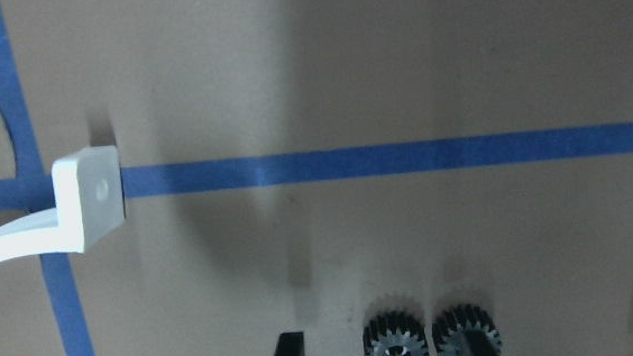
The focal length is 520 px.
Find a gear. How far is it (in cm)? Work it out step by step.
Position in the image: (394, 337)
Edge pixels: (363, 350), (427, 342)
Apparent size = sqrt((427 - 363)^2 + (350 - 342)^2) = 64 px
Real size: about 2.2 cm
Distance from the camera = focal length * real size / apparent size = 520 * 2.2 / 64 = 17.9 cm
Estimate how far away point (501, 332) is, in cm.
18.3
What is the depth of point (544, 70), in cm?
15.6
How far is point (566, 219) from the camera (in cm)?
17.0
